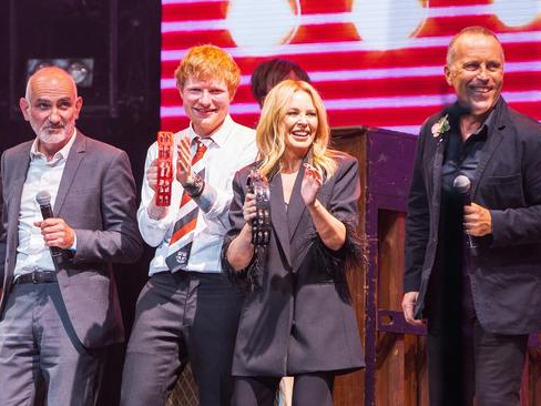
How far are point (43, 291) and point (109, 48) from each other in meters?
3.99

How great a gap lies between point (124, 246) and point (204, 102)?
679mm

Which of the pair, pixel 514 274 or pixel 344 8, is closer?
pixel 514 274

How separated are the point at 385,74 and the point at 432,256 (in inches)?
157

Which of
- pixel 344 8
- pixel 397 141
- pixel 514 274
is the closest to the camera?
pixel 514 274

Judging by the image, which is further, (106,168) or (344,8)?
(344,8)

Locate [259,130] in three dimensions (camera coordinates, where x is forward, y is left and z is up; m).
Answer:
(8.35, 0.04, 0.27)

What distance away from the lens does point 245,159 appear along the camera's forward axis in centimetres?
879

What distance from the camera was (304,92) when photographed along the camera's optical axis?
27.2 feet

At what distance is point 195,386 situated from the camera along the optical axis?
9488 mm

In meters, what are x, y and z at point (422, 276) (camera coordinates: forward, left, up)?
(8.28, -0.56, -0.27)

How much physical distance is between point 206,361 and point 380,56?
4094mm

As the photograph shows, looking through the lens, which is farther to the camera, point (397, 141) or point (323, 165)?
point (397, 141)

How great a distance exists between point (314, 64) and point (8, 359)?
13.2 feet

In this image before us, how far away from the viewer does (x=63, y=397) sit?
8.64 metres

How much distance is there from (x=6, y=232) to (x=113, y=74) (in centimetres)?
343

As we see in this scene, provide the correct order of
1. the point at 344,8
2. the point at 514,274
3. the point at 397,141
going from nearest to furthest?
the point at 514,274
the point at 397,141
the point at 344,8

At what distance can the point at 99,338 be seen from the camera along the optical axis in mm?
8826

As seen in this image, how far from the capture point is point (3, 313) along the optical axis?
8975 millimetres

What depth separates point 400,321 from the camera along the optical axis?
950 centimetres

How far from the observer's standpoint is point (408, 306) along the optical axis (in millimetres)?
8415

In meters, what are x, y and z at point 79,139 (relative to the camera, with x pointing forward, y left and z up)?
(9.28, 0.79, 0.26)

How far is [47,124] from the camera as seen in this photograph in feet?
30.1
